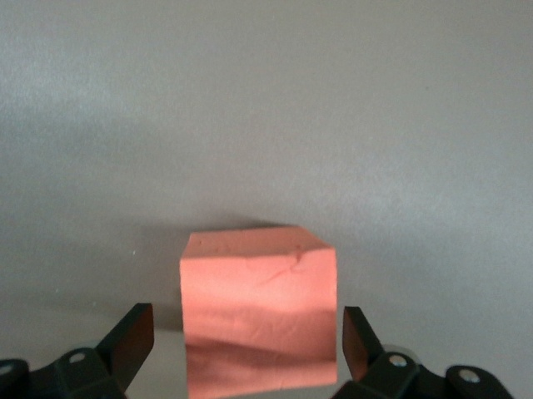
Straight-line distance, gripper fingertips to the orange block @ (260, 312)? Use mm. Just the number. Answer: 42
